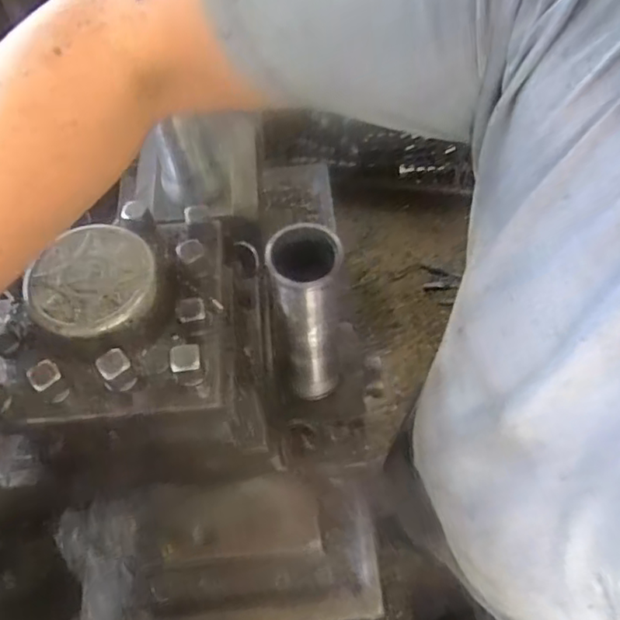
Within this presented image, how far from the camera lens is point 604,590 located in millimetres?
289

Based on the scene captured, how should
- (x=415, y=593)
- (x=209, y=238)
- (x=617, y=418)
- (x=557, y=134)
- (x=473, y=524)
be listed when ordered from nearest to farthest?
(x=557, y=134), (x=617, y=418), (x=473, y=524), (x=209, y=238), (x=415, y=593)

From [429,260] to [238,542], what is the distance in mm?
1274

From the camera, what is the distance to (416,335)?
5.092ft

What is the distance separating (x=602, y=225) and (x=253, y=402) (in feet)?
1.092

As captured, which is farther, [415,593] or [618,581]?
[415,593]

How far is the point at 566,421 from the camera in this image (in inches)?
11.00

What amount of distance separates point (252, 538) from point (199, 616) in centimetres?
7.3

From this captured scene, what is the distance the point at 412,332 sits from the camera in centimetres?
155.7

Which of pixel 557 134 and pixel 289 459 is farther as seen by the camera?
pixel 289 459

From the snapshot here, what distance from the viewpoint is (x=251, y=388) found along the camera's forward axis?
500 millimetres

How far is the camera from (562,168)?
22.5 centimetres

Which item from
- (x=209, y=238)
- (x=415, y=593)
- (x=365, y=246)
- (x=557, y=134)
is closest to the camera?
(x=557, y=134)

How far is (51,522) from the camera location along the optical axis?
0.636 meters

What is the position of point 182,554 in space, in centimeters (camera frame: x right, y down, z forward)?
(-10.6, 20.3, 50.6)

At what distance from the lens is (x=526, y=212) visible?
0.248m

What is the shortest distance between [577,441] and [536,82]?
0.520 feet

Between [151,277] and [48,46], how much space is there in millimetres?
150

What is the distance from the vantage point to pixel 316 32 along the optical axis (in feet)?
0.830

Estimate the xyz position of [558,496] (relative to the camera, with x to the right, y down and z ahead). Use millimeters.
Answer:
(125, 94, 307)

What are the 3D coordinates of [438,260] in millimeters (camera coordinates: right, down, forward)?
(355, -136, 1679)

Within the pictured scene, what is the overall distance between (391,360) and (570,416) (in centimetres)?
126.5

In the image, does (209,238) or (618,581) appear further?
(209,238)
